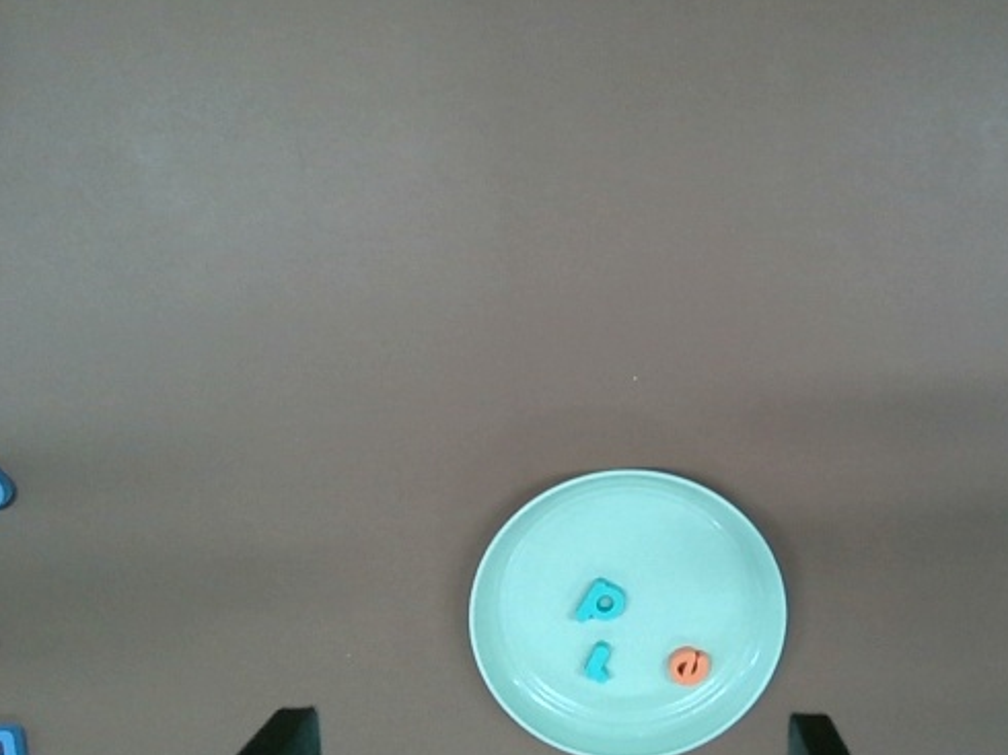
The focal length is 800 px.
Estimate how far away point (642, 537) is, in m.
0.505
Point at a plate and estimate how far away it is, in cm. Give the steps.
Location: (630, 581)
Endpoints: (470, 616), (784, 616)
Span in pixels = 784 − 470 = 314 px
Real span ≈ 19.7 cm
Distance = focal length × real span ÷ span in pixels = 800 × 19.7 ÷ 314 = 50.2 cm
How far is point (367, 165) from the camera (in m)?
0.457
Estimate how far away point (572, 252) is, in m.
0.469
